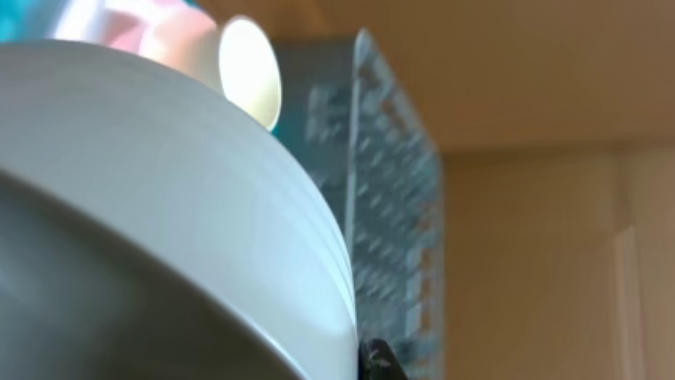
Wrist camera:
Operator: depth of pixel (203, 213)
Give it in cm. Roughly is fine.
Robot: 7 cm
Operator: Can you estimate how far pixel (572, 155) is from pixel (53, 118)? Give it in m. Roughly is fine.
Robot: 1.19 m
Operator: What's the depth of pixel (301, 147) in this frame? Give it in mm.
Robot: 515 mm
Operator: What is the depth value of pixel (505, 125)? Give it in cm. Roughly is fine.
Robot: 102 cm
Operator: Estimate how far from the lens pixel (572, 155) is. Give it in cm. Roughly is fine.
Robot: 112 cm
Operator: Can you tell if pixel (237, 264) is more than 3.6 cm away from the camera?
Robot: Yep
